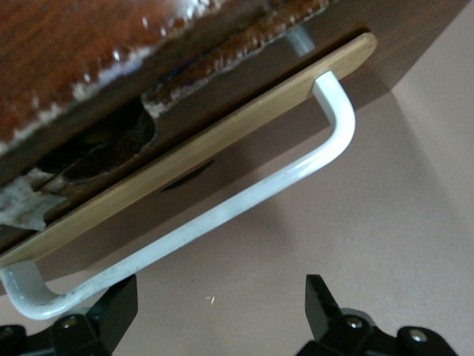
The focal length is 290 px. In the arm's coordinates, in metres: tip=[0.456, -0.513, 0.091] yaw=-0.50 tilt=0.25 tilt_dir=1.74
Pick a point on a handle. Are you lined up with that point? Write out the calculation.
Handle: at (221, 216)
Spot straight below the gripper: (245, 260)
Error right in the picture ≈ 0.013 m, ignoring height (the point only appears left of the landing spot because of the viewpoint)
Error up in the picture ≈ 0.043 m
Picture right, in the arm's axes = (cos(yaw), sin(yaw)) = (cos(-0.50), sin(-0.50)) = (0.878, -0.479)
Picture up, in the arm's axes = (-sin(yaw), cos(yaw)) = (0.479, 0.878)
Move = error right × picture right + error up × picture up = 0.013 × (0.878, -0.479) + 0.043 × (0.479, 0.878) = (0.032, 0.032) m
New position = tip + move = (0.456, -0.513) + (0.032, 0.032) = (0.488, -0.481) m
Length of the move = √(0.032² + 0.032²) = 0.045 m
Lined up (within 0.02 m)? 0.045 ≥ 0.02, so no
